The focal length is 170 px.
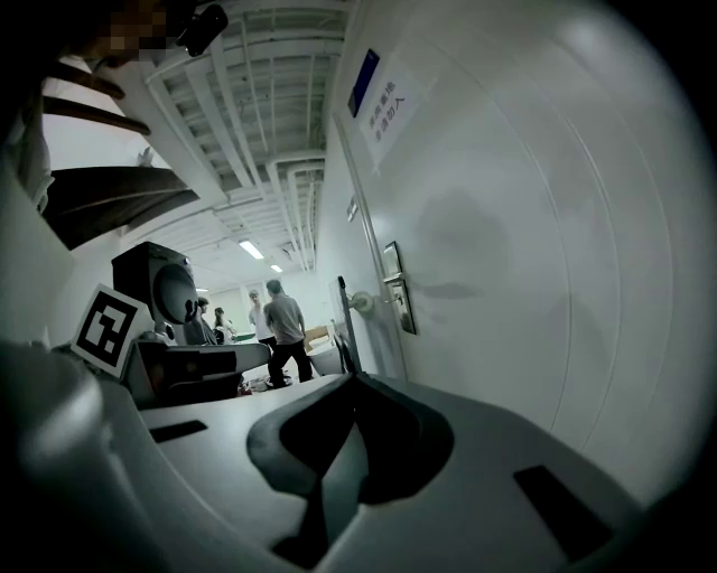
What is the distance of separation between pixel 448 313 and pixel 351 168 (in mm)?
759

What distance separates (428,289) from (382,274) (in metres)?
0.288

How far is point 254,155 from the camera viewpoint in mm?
1155

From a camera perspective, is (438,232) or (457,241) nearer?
(457,241)

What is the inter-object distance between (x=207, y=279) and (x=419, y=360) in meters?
4.613

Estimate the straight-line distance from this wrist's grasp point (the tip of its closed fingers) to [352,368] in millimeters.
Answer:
899

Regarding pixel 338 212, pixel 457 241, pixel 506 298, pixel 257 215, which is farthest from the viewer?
pixel 257 215

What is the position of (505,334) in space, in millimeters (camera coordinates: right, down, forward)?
(273, 79, 248)

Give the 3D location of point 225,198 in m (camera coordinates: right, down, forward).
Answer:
(-1.405, -0.993, 1.404)

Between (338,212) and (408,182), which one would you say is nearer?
(408,182)

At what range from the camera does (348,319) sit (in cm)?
86.3

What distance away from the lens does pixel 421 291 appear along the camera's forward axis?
475 millimetres

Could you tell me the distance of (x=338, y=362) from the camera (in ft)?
7.768

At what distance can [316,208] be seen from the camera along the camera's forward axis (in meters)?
2.149

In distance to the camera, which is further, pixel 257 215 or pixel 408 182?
pixel 257 215

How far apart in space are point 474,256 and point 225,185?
216.6cm

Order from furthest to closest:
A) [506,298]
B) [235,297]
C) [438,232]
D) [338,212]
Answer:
[235,297], [338,212], [438,232], [506,298]

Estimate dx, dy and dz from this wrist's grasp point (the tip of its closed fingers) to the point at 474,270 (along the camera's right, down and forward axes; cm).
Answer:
(23.6, -9.4, 18.5)

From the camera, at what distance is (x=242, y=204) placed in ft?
5.096

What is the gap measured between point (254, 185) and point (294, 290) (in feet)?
8.971

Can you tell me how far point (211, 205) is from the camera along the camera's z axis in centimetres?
138.8

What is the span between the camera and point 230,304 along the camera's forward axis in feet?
11.570

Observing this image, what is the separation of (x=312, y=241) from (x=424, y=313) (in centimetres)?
302.8

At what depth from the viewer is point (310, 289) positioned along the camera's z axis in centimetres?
386.4

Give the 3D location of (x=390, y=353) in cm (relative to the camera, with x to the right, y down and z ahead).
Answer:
(17.9, 33.6, 88.1)

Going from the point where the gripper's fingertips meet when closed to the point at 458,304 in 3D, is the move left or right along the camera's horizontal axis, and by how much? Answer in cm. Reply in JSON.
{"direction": "right", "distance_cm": 23.7}

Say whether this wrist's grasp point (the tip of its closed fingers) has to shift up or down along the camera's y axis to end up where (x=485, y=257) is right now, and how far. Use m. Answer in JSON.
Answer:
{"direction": "up", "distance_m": 0.114}
